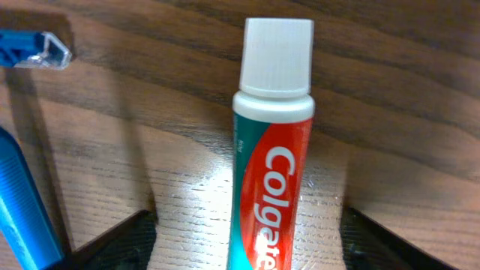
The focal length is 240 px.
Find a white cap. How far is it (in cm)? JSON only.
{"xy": [279, 37], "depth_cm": 5.5}
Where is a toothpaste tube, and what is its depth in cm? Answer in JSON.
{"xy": [274, 104], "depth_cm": 5.8}
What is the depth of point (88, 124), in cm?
8.4
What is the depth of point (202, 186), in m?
0.092
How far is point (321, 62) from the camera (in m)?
0.074
